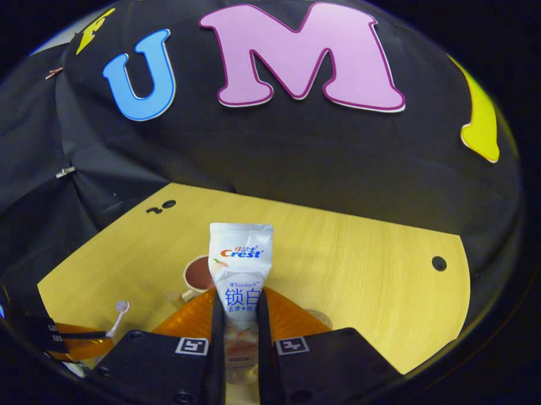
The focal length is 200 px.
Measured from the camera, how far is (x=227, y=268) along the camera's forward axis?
0.406 feet

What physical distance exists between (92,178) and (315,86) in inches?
38.50

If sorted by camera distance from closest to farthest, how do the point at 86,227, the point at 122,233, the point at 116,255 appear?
the point at 116,255
the point at 122,233
the point at 86,227

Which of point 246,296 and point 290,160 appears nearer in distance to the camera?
point 246,296

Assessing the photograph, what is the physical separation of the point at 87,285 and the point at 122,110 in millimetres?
636

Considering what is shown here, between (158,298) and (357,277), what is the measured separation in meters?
0.42

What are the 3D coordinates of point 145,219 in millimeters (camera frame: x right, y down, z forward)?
(-416, 65, 538)

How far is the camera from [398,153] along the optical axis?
1.076ft

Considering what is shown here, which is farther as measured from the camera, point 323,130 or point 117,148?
point 117,148

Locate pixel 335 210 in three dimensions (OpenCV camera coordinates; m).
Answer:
(0.186, 0.024, 0.520)

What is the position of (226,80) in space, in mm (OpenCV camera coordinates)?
(-80, -298, 322)

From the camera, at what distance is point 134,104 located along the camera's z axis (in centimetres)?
40.2

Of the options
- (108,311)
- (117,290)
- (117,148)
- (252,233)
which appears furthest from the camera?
(117,148)

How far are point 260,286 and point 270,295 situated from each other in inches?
0.45

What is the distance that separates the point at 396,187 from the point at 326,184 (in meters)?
0.18

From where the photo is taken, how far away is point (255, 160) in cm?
49.1

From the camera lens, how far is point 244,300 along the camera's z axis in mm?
114

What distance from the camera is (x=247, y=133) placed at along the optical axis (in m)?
0.42

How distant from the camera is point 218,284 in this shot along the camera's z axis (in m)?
0.12

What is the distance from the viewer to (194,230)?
0.50 metres

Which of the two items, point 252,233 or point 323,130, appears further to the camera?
point 323,130

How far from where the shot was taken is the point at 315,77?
27.7 cm

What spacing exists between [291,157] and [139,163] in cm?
63.6
